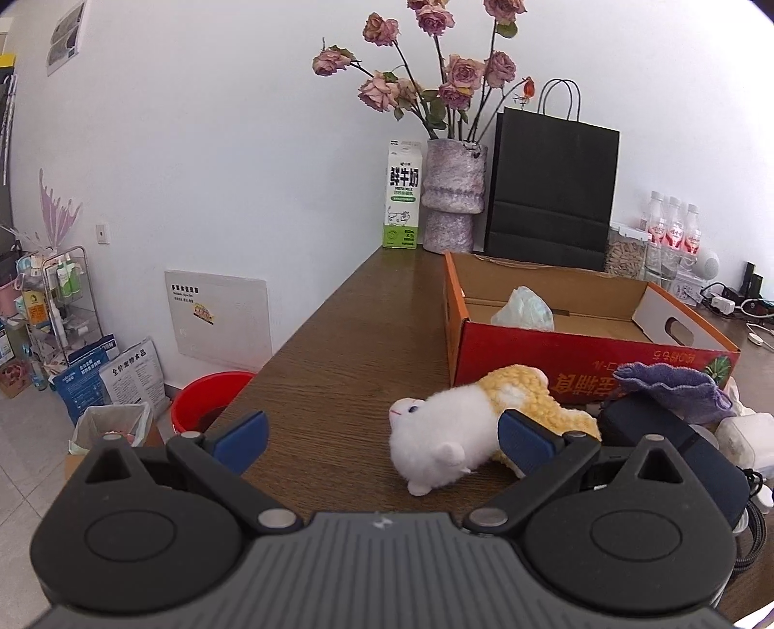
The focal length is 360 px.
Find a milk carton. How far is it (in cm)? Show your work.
Location: (404, 162)
Edges: (386, 193), (419, 195)
Size in pixels = √((419 - 386)² + (195 - 193)²) = 33 px
Real size ≈ 6.9 cm
Distance from the camera = focal length × real size / size in pixels = 360 × 6.9 / 33 = 75.3 cm
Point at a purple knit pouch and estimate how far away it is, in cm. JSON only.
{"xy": [686, 392], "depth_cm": 18.2}
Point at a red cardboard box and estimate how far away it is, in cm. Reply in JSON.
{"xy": [611, 321], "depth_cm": 47.2}
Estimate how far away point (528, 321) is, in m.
0.34
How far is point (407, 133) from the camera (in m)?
0.76
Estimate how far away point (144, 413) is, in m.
0.79
